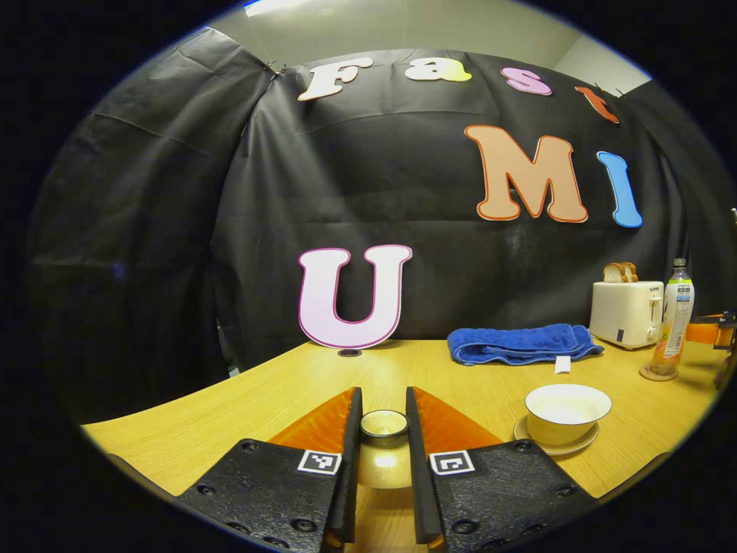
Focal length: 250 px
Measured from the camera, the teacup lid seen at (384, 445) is 94 millimetres away.
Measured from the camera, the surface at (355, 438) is 90 millimetres away.
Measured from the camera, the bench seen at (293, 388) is 351 millimetres away.
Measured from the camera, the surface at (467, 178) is 552 millimetres away.
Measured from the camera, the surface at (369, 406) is 295 millimetres away.
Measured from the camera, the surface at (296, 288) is 659 millimetres away.
